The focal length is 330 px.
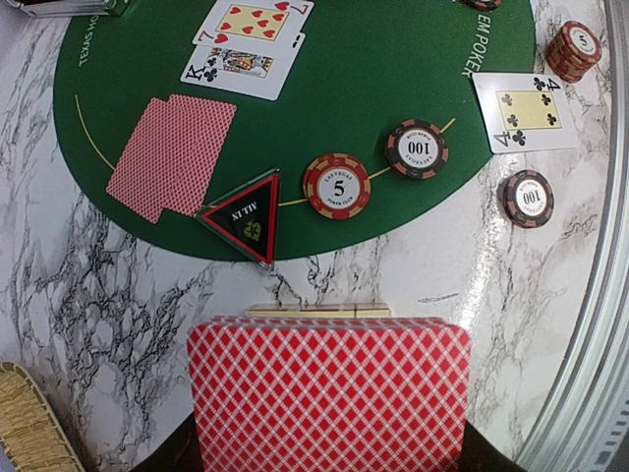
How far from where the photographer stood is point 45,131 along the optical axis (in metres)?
0.250

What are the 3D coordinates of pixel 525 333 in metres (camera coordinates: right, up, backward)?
(0.149, -0.066, -0.204)

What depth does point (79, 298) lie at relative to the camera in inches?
9.46

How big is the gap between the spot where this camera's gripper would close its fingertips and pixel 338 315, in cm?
10.7

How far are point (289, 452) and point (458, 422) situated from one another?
0.038m

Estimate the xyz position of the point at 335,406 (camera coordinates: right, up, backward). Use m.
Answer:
(0.003, -0.034, -0.062)

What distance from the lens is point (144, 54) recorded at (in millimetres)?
236

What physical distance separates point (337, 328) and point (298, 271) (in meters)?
0.158

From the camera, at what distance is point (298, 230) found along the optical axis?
219 millimetres

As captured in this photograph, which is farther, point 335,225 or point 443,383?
point 335,225

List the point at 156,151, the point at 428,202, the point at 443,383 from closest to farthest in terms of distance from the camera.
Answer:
the point at 443,383
the point at 428,202
the point at 156,151

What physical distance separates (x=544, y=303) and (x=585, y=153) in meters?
0.124

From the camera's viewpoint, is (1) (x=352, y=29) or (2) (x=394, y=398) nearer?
(2) (x=394, y=398)

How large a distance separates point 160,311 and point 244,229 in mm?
95

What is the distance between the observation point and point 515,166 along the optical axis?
207 millimetres

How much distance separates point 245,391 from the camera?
0.064 meters

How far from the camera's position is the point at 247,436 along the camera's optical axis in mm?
64

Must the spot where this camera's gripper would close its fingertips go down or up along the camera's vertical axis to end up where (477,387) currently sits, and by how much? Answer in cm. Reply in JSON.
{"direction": "down", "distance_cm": 5.2}

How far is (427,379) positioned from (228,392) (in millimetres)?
42

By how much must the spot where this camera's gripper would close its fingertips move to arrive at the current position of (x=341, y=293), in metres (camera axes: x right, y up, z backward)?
(0.013, 0.020, -0.125)

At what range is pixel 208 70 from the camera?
0.750 feet

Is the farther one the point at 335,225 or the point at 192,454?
the point at 335,225

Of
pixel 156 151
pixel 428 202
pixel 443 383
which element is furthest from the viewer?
pixel 156 151

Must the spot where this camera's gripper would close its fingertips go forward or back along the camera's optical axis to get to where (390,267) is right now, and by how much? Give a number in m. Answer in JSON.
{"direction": "forward", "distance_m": 0.122}

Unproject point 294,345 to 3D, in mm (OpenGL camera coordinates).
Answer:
(-5, -20, -64)

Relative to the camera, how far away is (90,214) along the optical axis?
0.787 feet

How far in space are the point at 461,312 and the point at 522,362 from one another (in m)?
0.068
